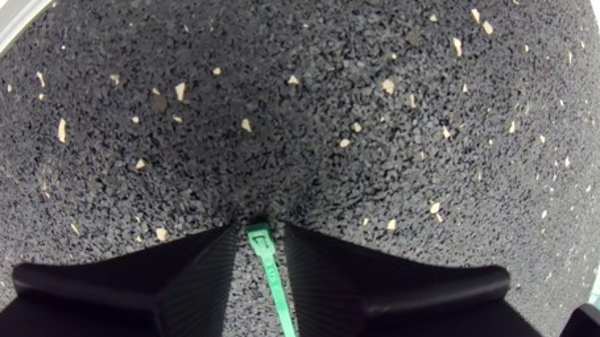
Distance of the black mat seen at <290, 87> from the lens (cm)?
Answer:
Around 10.2 centimetres.
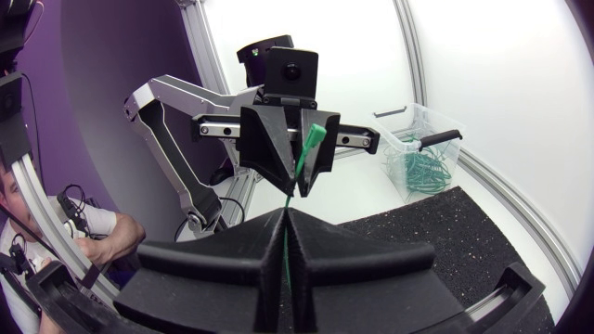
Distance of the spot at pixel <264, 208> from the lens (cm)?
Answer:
Around 61.4 centimetres.
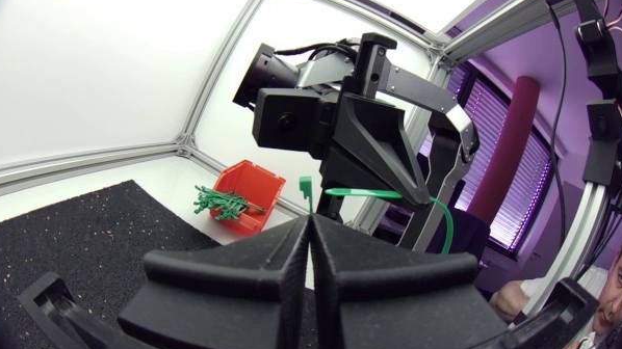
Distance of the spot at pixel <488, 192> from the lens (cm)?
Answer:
Around 185.4 centimetres.
